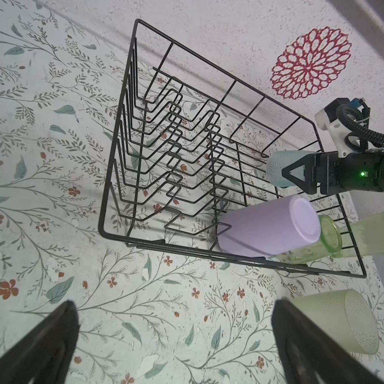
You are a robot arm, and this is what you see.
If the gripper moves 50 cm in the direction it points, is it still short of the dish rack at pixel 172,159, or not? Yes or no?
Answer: No.
